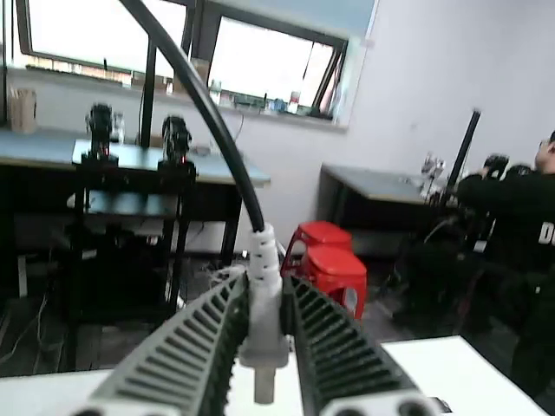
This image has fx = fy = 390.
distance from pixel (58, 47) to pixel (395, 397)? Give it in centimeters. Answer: 220.8 centimeters
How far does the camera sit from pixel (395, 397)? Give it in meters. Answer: 0.076 meters
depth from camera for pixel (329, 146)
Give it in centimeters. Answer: 249.1 centimeters
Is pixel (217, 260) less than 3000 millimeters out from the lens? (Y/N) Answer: Y
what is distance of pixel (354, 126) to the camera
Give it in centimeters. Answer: 250.0 centimeters
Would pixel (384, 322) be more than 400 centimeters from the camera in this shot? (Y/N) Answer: N
